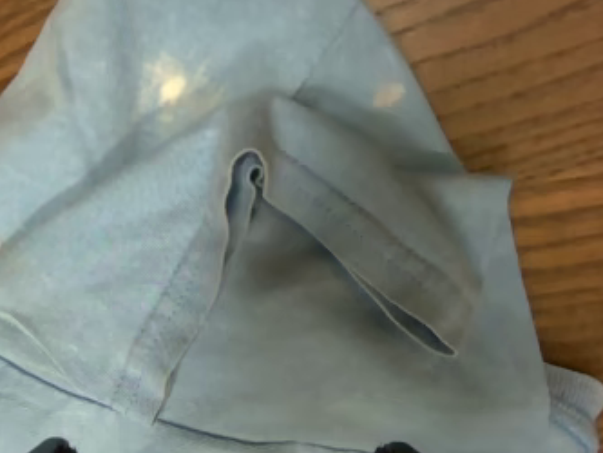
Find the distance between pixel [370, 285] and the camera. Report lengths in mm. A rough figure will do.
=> Estimated at 189 mm.
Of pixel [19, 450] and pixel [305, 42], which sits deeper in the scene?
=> I think pixel [19, 450].
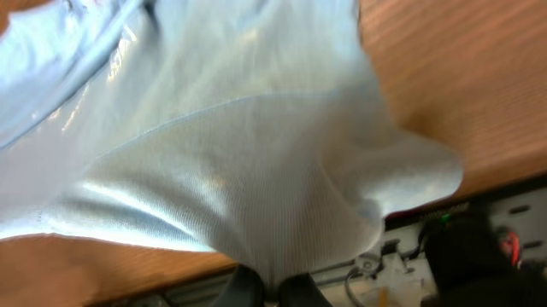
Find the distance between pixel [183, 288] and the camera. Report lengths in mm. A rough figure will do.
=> Estimated at 427 mm.
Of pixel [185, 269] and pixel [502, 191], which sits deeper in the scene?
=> I think pixel [185, 269].
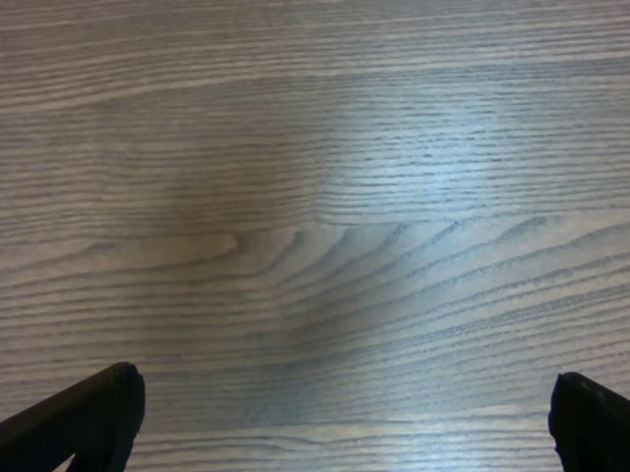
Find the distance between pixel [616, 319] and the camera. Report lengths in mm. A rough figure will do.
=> Estimated at 249 mm.
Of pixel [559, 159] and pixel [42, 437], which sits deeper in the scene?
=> I think pixel [559, 159].
